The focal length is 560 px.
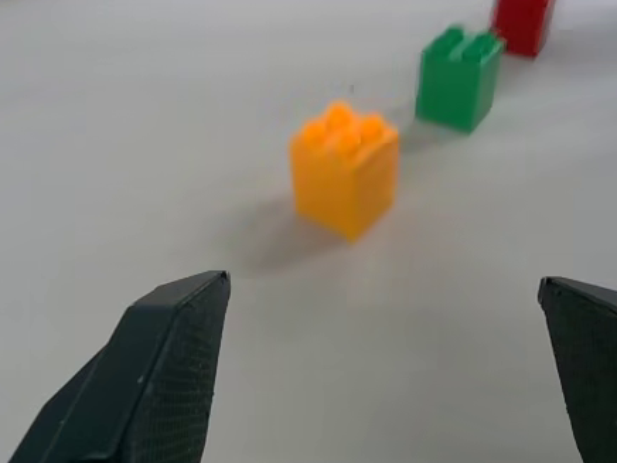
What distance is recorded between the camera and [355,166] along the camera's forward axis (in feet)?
0.728

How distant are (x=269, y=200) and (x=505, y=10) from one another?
20.3cm

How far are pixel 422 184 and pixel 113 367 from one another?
0.213m

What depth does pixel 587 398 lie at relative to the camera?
7.9 cm

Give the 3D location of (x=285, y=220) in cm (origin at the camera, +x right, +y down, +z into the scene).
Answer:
(-1.0, -0.5, 25.2)

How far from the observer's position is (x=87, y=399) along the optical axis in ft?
0.210

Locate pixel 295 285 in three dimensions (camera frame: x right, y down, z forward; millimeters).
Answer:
(-5, 21, 220)

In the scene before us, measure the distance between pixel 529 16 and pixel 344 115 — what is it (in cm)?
17.1

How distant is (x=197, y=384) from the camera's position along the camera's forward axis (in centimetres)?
8.1

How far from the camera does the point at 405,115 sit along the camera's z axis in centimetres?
31.3

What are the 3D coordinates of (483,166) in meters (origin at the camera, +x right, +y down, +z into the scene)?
(0.086, -0.032, 0.271)

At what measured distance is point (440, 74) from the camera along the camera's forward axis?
0.950 ft

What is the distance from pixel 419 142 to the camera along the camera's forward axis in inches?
11.45

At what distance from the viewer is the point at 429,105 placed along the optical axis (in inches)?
11.86

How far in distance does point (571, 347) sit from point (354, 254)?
0.145 metres

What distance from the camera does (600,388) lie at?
0.247ft

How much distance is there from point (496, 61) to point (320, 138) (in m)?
0.121
